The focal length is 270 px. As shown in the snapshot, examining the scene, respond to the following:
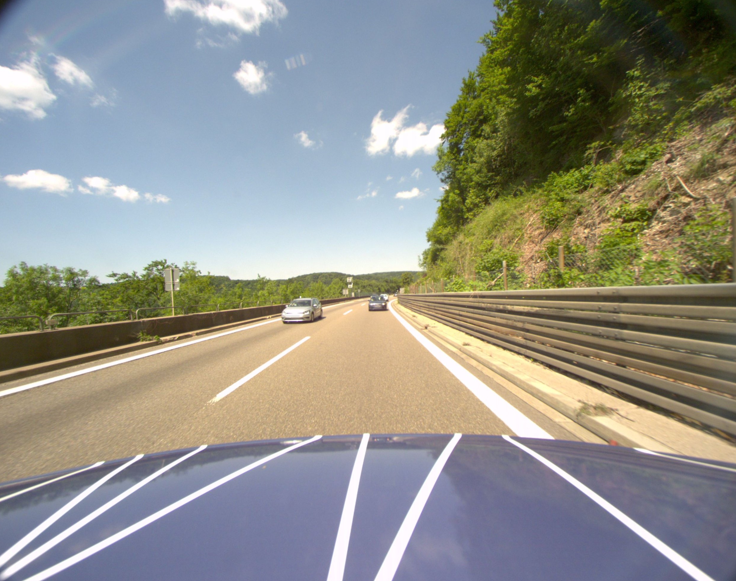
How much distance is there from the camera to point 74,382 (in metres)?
5.66

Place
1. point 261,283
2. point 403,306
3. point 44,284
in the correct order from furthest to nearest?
1. point 261,283
2. point 403,306
3. point 44,284

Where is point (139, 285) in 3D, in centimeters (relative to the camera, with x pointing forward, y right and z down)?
(2192, -1858, -39)

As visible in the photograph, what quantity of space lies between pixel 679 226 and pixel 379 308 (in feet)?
69.2

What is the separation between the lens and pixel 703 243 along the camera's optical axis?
16.4 ft

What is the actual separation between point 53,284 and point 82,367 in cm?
1901

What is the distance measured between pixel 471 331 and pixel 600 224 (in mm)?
4797

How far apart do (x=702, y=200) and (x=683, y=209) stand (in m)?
0.29

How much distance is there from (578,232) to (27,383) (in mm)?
14806

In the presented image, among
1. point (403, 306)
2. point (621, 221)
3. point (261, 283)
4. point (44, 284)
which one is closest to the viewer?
point (621, 221)

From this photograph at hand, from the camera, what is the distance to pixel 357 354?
24.6ft

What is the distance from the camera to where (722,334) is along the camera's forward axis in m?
2.23

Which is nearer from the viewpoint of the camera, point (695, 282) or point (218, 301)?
point (695, 282)

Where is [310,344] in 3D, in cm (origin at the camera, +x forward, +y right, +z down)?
(943, -204, 189)

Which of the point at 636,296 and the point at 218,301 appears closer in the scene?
the point at 636,296

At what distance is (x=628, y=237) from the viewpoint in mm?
6138

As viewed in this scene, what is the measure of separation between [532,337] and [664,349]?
2.15m

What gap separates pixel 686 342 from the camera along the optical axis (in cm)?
249

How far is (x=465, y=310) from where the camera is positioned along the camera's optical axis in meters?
8.56

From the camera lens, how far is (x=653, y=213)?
20.8 ft

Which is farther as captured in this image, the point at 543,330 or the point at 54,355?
the point at 54,355

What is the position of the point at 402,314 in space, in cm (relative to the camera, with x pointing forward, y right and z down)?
(2061, 264, 190)

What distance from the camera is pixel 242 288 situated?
108ft
